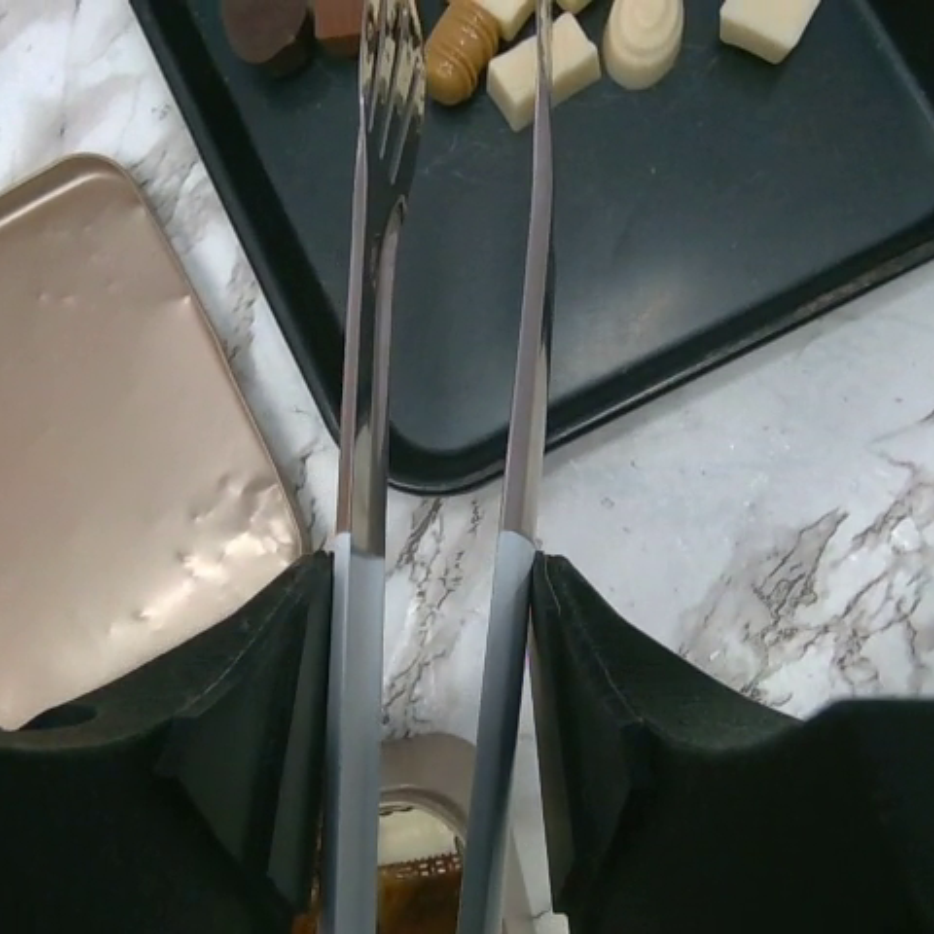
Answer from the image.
* **forward end effector travel left to the cream-white chocolate @ [643, 39] (cm):** 19
* **the cream-white chocolate @ [643, 39] horizontal offset from tool tip (cm; count right as positive):** 7
